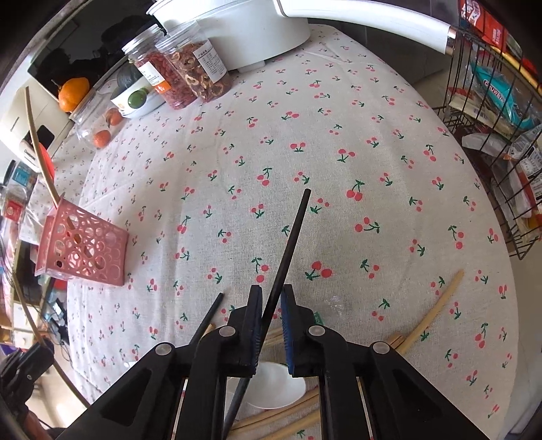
What distance is pixel (113, 191) from the camera at (cm)?
Answer:
24.1 cm
Please compare pixel (391, 357) and the white spoon at (271, 386) and say which is nearer to the camera.
Answer:
Pixel (391, 357)
How far from the camera would you say the black chopstick at (293, 230) is (cm)?
Answer:
14.1 cm
please estimate depth for pixel (426, 371)
Use cm.
Answer:
8.8 cm
Please determine how far apart the black chopstick at (293, 230) and pixel (426, 371) are. Use cm.
Answer:
13.8 cm
Which is further into the scene, pixel (183, 244) or pixel (292, 269)?
Answer:
Pixel (183, 244)
